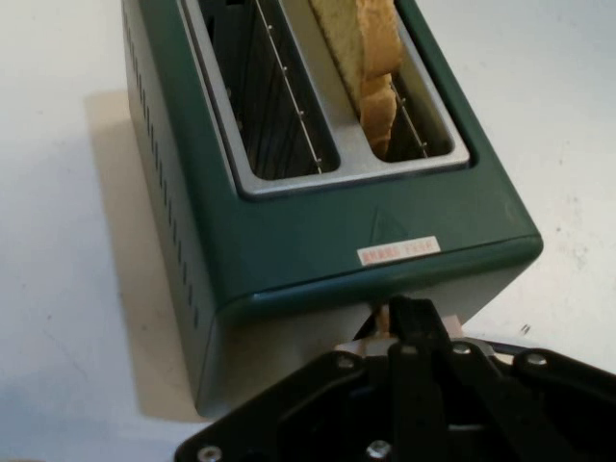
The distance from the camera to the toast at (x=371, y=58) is 0.21 m.
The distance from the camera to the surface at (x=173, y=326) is 0.33 m.
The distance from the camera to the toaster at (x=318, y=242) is 0.20 m.
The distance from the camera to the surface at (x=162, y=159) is 0.26 m.
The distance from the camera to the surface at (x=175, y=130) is 0.22 m.
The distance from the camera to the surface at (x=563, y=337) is 0.38 m.
